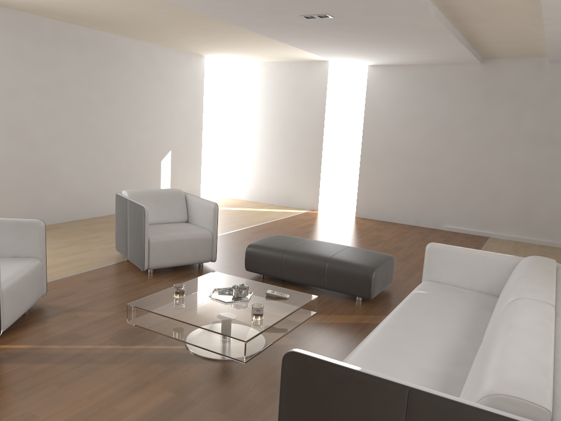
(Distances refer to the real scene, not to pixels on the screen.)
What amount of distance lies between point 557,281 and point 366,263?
5.16 ft

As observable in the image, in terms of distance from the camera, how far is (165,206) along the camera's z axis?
202 inches

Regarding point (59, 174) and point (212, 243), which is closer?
point (212, 243)

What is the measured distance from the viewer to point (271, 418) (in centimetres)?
244

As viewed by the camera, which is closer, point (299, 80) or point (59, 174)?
point (59, 174)

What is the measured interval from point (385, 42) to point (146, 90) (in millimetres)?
3767

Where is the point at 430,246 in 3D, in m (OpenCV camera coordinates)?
(1.12, 0.27, 3.61)

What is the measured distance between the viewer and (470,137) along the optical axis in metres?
7.27

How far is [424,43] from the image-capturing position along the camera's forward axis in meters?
5.74

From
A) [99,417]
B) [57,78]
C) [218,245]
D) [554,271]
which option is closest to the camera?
[99,417]

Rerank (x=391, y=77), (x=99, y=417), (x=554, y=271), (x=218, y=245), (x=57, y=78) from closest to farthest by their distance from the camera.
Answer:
(x=99, y=417), (x=554, y=271), (x=218, y=245), (x=57, y=78), (x=391, y=77)

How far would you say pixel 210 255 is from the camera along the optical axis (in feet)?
16.0

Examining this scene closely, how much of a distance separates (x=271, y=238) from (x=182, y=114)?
4297mm

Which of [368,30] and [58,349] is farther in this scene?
[368,30]

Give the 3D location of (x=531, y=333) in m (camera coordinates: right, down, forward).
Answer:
(0.98, 0.48, 1.90)

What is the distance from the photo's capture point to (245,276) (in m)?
4.72

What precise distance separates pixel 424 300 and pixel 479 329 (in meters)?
0.44

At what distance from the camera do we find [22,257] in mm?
3594

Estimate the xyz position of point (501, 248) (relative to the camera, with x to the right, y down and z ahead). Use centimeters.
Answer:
(299, 51, 660)

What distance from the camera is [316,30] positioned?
5350 mm

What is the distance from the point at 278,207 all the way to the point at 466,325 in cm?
614

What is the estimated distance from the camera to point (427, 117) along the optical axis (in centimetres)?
754

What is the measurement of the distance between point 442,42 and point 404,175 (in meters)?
2.62
